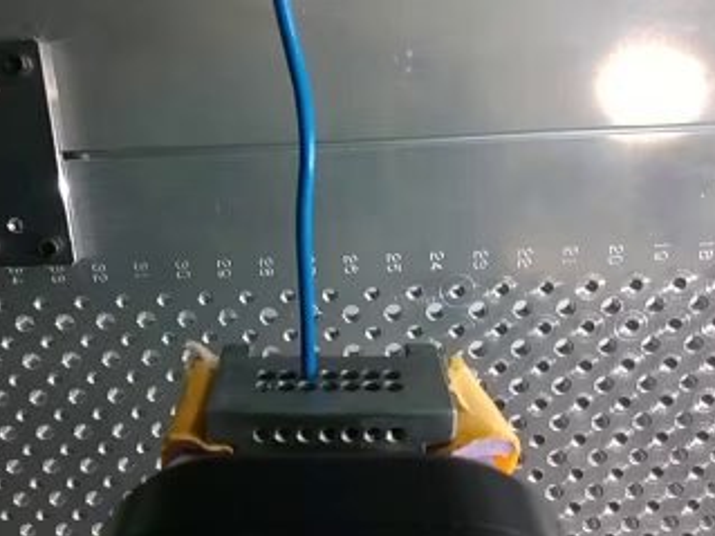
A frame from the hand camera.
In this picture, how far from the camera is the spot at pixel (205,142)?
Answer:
29.9 centimeters
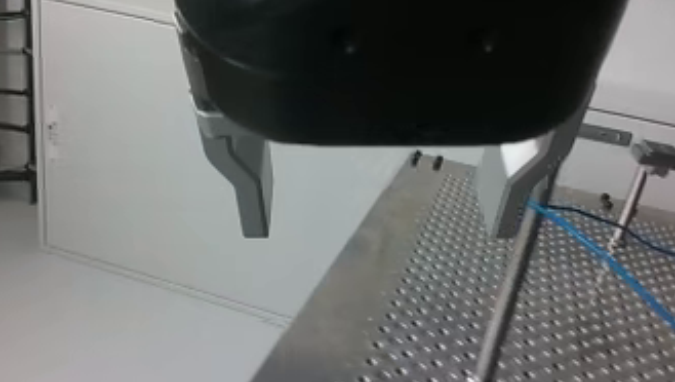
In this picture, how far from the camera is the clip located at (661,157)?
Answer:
58.1 centimeters
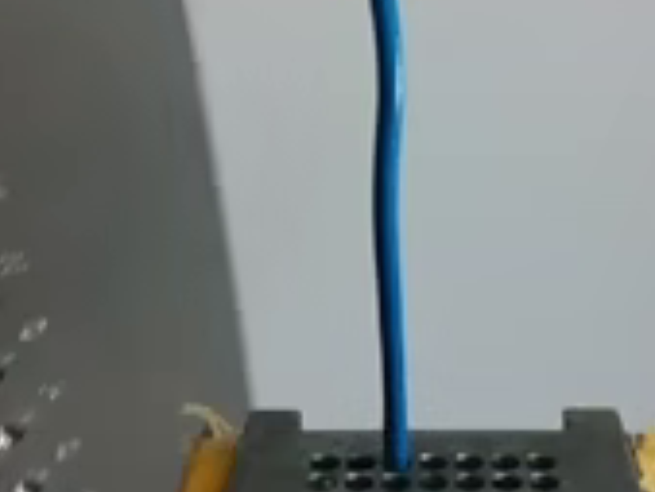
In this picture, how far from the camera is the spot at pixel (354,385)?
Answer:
113.3 centimeters
